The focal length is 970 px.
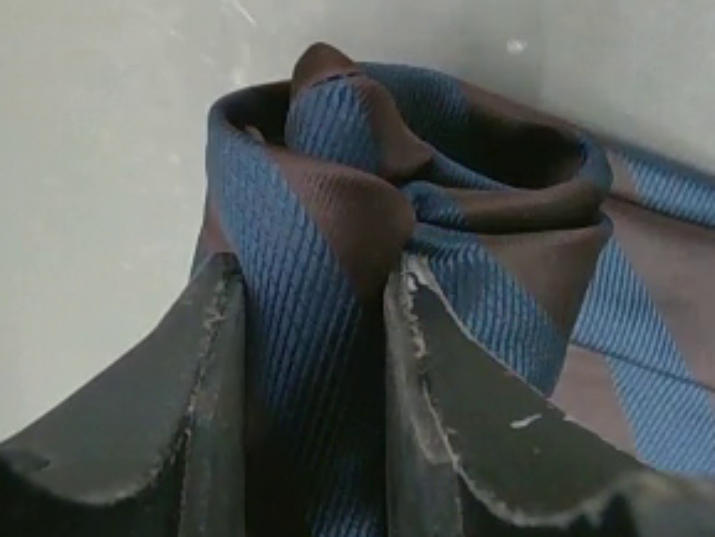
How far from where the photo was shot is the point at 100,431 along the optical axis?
0.083m

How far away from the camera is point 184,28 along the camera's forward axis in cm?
21.9

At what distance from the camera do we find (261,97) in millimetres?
143

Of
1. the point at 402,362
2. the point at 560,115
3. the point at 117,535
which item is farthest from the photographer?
the point at 560,115

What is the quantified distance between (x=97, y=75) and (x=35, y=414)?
94 mm

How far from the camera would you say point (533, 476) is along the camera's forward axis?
2.86 inches

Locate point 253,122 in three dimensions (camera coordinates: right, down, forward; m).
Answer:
(-0.015, -0.022, 0.141)

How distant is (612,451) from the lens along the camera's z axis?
82mm

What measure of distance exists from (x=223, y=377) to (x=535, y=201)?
0.209 ft

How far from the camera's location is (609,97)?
0.681 feet

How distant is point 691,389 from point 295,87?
125 mm

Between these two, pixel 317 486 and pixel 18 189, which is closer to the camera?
pixel 317 486

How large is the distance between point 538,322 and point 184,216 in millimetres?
112

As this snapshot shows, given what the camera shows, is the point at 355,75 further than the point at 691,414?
No

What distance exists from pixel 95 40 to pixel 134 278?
0.196 feet

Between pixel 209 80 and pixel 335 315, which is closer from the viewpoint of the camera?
pixel 335 315

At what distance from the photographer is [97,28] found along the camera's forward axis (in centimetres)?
22.2

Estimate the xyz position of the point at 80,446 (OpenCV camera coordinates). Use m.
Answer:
(-0.023, 0.014, 0.079)

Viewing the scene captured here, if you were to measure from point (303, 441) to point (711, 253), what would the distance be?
4.73 inches

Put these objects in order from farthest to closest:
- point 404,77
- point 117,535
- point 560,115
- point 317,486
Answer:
1. point 560,115
2. point 404,77
3. point 317,486
4. point 117,535

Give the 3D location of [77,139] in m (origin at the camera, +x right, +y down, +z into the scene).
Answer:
(-0.069, -0.032, 0.232)

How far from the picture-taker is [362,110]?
13.1cm

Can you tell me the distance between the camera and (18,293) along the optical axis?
0.249m
